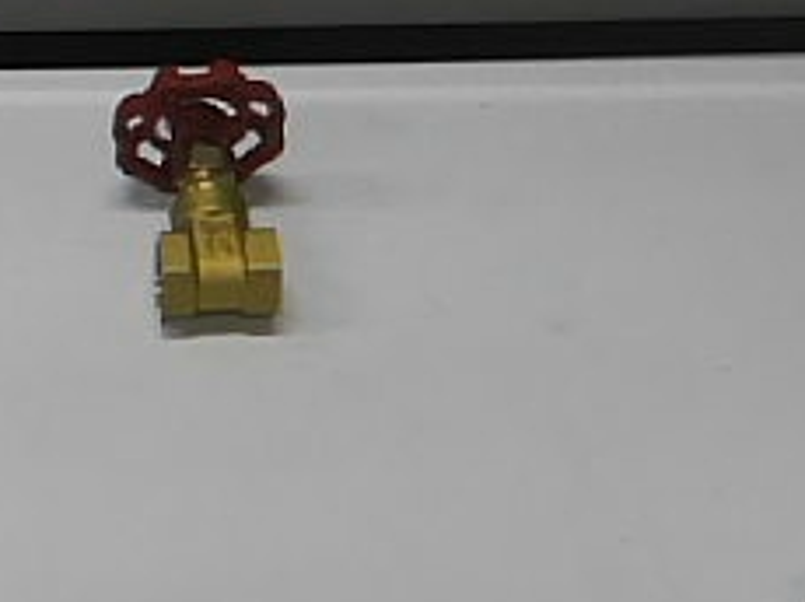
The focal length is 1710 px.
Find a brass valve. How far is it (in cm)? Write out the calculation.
Pixel: (197, 131)
Endpoints: (199, 68), (199, 323)
Apparent size = 323 − 68 = 255 px
Physical size ≈ 7.5 cm
Depth = focal length × physical size / apparent size = 1710 × 7.5 / 255 = 50.3 cm
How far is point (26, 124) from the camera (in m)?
0.552
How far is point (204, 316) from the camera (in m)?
0.491
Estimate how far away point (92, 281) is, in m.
0.501
